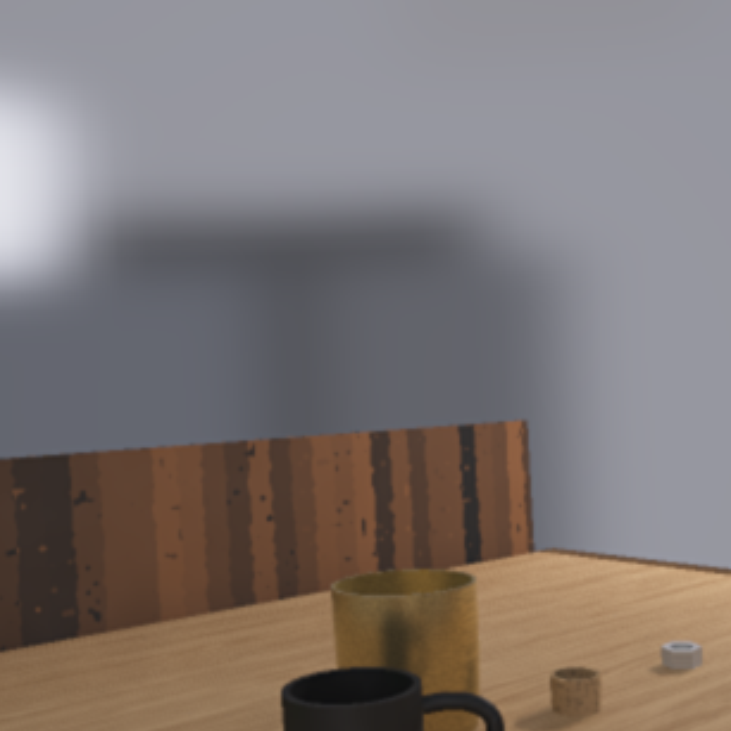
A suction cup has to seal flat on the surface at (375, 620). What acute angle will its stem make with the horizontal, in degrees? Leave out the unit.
0
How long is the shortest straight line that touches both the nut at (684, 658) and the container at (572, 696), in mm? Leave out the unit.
99
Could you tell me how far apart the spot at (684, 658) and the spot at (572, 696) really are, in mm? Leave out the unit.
135
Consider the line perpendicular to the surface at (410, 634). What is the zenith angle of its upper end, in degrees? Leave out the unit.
89
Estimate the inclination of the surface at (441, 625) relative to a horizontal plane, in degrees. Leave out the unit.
89
